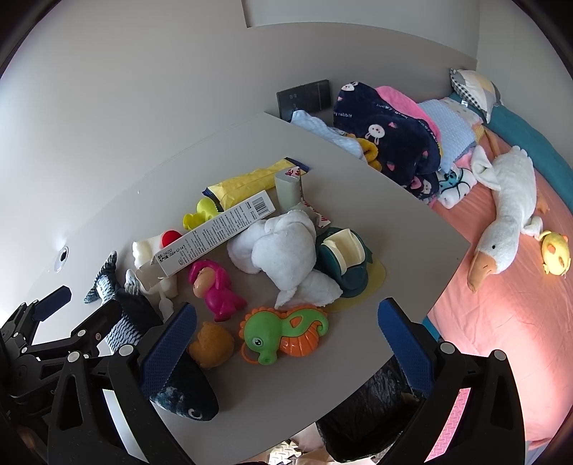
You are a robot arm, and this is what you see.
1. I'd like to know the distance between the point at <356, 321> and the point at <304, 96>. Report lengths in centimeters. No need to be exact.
roughly 53 centimeters
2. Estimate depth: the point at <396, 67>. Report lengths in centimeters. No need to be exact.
roughly 57 centimeters
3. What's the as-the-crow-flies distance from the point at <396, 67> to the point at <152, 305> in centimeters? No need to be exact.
roughly 101 centimeters
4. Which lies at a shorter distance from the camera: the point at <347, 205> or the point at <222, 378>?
the point at <222, 378>
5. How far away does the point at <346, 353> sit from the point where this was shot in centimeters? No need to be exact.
roughly 18 centimeters
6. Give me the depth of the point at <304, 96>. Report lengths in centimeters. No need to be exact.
roughly 48 centimeters
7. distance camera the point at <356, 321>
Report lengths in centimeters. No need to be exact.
roughly 19 centimeters
